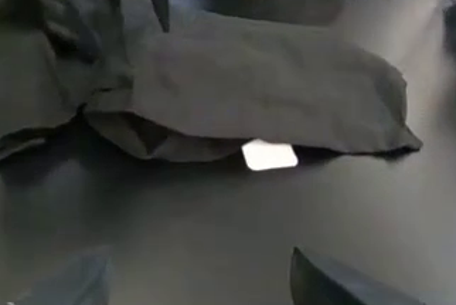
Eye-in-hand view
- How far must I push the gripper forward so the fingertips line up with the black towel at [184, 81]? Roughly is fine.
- About 0.20 metres, forward only.
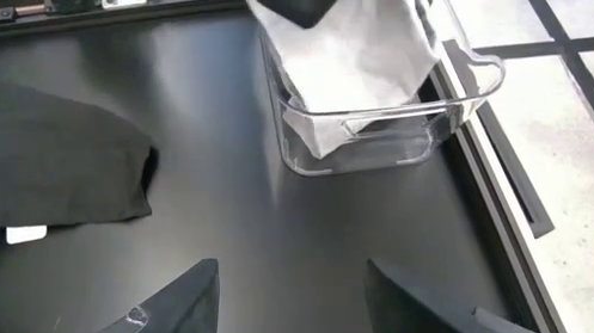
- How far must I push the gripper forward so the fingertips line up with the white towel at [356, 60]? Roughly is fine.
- About 0.27 metres, forward only.
